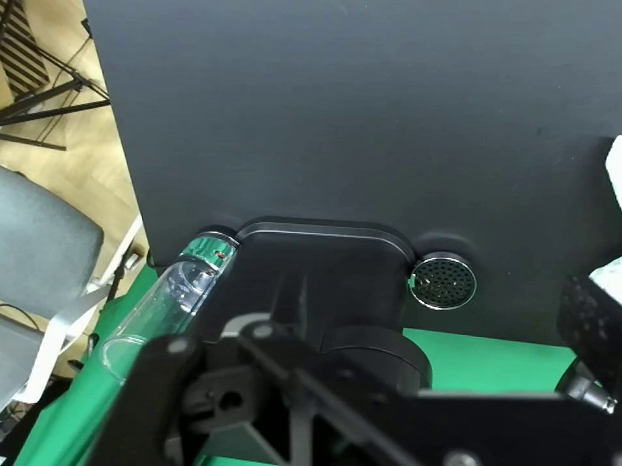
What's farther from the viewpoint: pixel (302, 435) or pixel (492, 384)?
pixel (492, 384)
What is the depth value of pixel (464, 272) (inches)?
24.8
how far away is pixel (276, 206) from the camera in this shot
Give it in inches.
26.7
